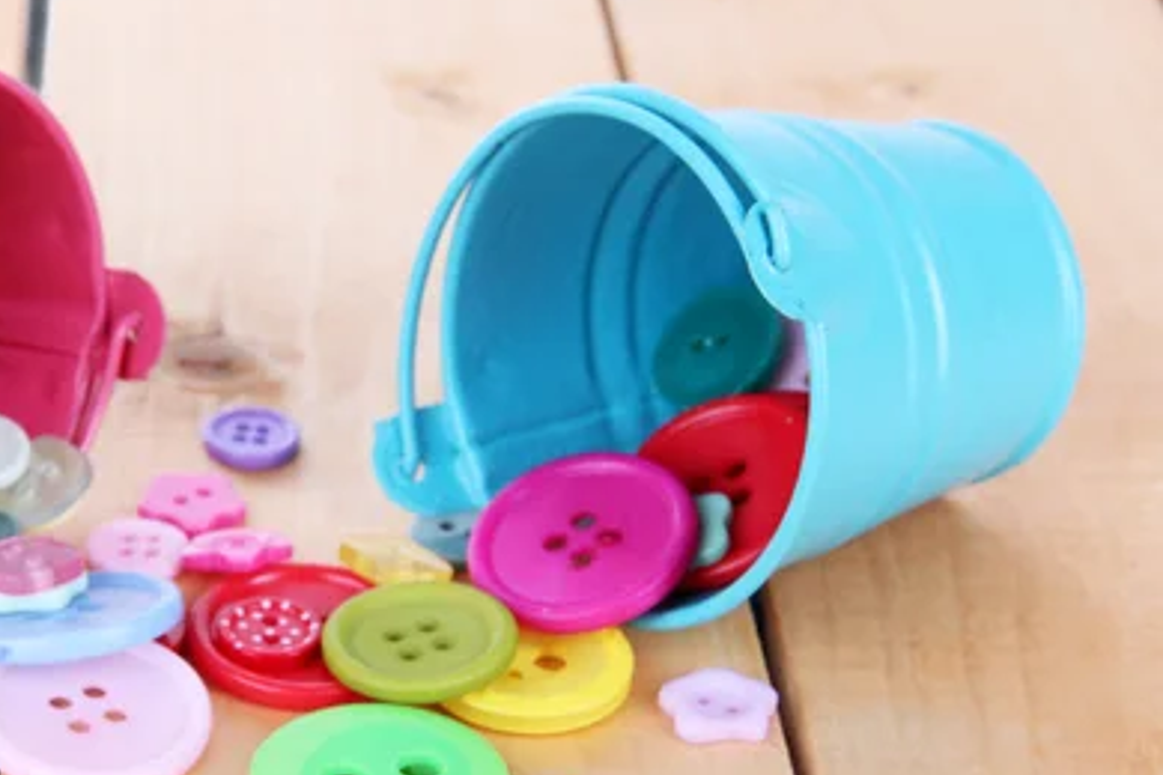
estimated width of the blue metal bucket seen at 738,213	71 millimetres.
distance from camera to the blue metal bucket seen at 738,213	345 millimetres.
